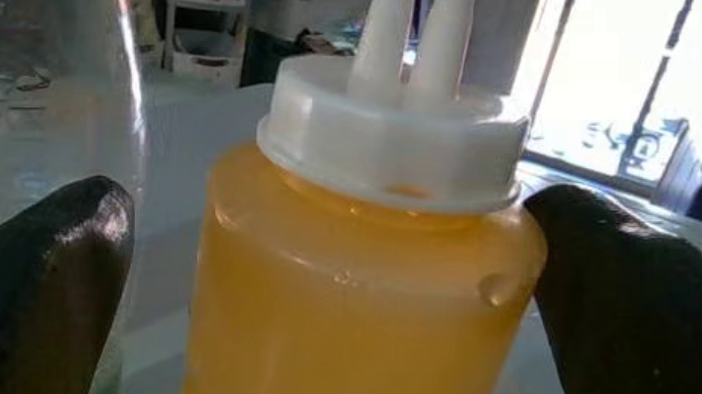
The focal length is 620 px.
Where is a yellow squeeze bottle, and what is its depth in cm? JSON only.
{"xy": [372, 256], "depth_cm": 7.6}
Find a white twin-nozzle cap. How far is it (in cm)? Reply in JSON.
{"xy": [425, 143], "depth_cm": 7.3}
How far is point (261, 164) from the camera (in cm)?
8.4
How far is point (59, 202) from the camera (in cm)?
8.3
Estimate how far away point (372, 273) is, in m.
0.074
